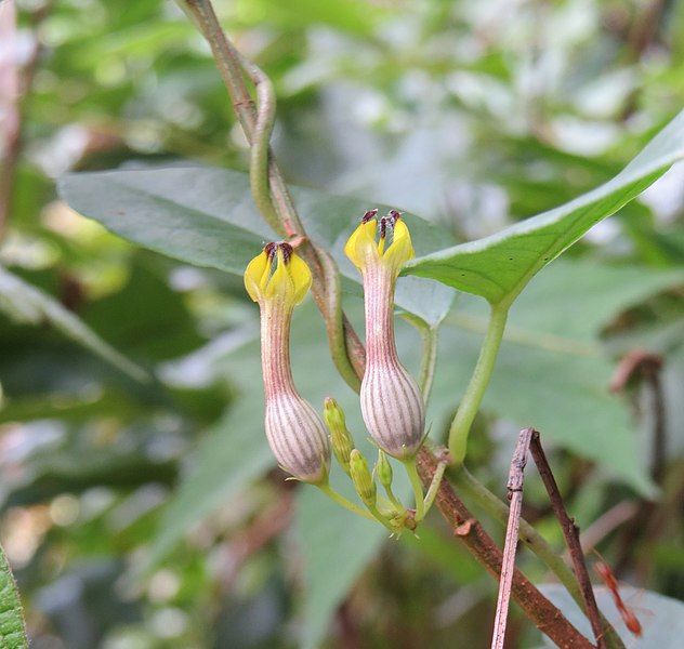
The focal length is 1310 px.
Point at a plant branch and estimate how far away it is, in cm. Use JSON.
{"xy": [511, 534], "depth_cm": 15.3}
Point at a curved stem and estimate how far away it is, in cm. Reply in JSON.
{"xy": [263, 146], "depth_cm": 17.7}
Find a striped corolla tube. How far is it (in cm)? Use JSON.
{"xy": [381, 353], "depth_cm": 16.1}
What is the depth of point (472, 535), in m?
0.16
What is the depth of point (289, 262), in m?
0.17
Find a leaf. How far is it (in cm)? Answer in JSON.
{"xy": [232, 223], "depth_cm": 19.6}
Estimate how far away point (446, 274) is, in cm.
16.6
